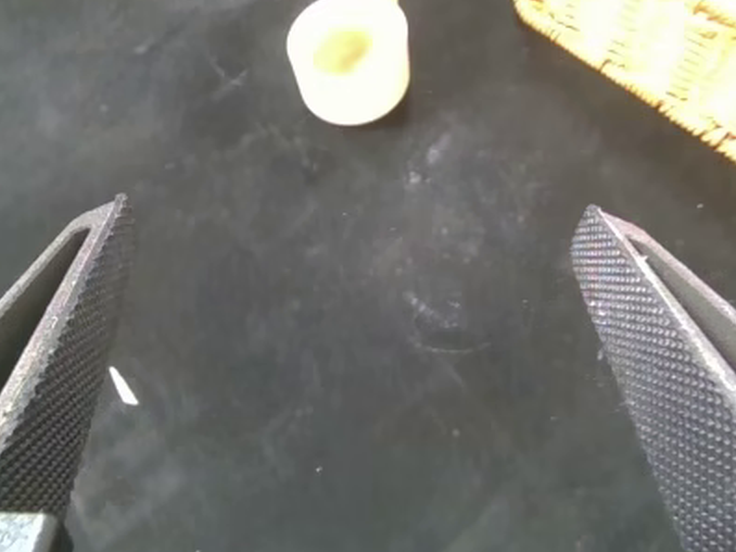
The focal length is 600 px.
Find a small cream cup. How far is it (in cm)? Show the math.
Position in the image: (347, 34)
Edge pixels: (295, 76), (406, 39)
Size in pixels = √((406 - 295)² + (76 - 39)²) = 117 px
True size ≈ 5.4 cm
Depth = focal length × true size / size in pixels = 600 × 5.4 / 117 = 27.7 cm
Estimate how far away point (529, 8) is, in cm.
30.1
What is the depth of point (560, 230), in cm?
26.0
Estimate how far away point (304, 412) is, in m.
0.251
